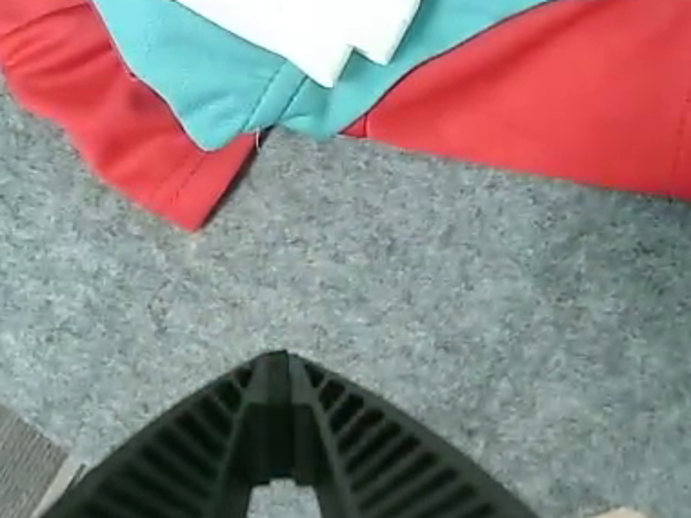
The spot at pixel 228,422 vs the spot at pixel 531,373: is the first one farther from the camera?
no
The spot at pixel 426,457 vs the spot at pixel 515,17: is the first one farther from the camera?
no
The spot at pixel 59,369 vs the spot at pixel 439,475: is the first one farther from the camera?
yes
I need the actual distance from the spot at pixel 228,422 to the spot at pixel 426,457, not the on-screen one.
Somewhere around 3 centimeters.
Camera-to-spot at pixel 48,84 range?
25 centimeters, roughly.
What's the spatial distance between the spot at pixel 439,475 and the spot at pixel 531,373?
Somewhere around 15 centimeters.
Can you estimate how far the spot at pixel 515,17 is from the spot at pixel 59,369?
roughly 18 centimeters
